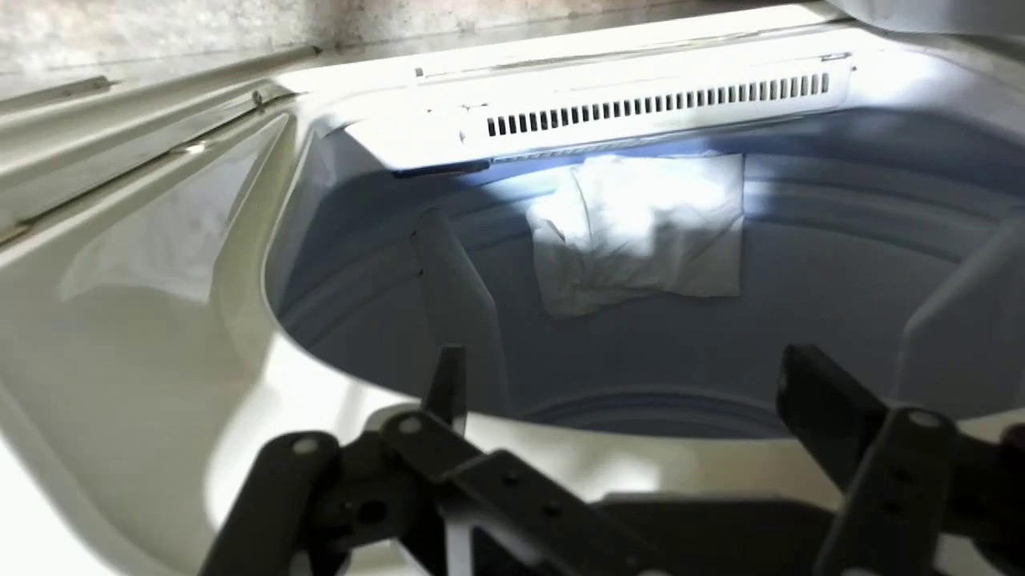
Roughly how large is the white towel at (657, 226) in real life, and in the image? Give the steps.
True size ≈ 26.6 cm
Edges: (532, 244), (744, 215)
Size in pixels = √((744 − 532)² + (244 − 215)²) = 214 px
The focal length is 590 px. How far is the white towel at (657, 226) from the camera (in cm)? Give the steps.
Distance = focal length × true size / size in pixels = 590 × 26.6 / 214 = 73.3 cm
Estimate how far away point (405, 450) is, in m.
0.11
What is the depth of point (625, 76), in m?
0.51
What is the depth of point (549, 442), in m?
0.19
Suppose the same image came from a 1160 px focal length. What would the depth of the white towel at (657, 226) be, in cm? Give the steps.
Distance = focal length × true size / size in pixels = 1160 × 26.6 / 214 = 144.2 cm
